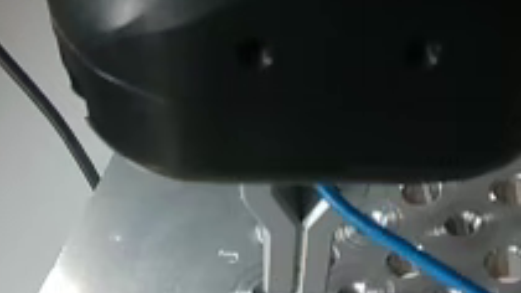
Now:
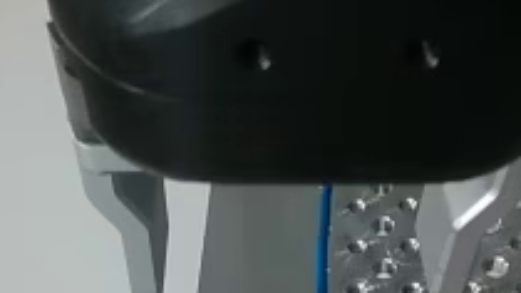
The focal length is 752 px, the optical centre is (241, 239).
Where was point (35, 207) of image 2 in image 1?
out of view
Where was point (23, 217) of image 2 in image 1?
out of view
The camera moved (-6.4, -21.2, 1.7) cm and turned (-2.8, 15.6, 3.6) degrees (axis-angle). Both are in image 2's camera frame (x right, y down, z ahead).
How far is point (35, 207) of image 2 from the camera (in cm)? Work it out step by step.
Same point in image 1: out of view, so can't triangulate
Estimated depth ≈ 36.8 cm
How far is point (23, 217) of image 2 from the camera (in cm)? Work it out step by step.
Same point in image 1: out of view, so can't triangulate
Estimated depth ≈ 36.6 cm
